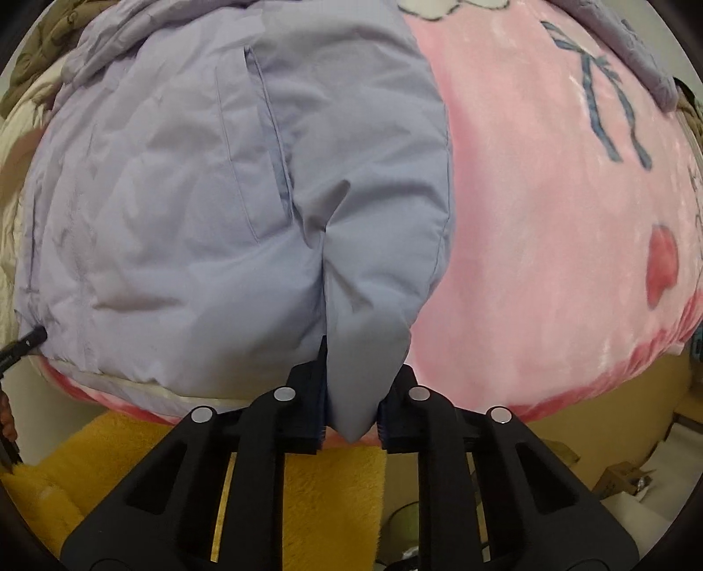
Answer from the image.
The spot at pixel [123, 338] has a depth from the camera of 0.12 metres.
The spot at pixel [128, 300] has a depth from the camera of 0.11 metres.
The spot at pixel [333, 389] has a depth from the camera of 0.08 metres.
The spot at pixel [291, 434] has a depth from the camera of 0.06 metres.
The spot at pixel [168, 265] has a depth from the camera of 0.11 metres.
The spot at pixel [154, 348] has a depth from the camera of 0.12 metres.
